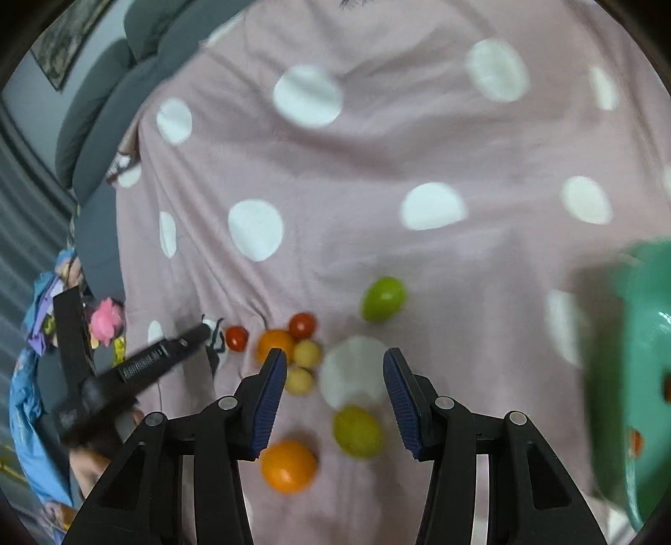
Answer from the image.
Operator: Locate a green fruit and estimate the distance from the camera (metres).
Robot: (384, 299), 0.216 m
Operator: Where in the image do you see a red tomato, and how far from the camera (in metres)?
Robot: (302, 325), 0.251 m
Operator: Which lies at a shorter distance from the camera: point (425, 145) or the yellow-green fruit at (357, 432)?
Robot: The yellow-green fruit at (357, 432).
Operator: point (546, 227) further from lens than the orange fruit at (289, 465)
Answer yes or no.
Robot: Yes.
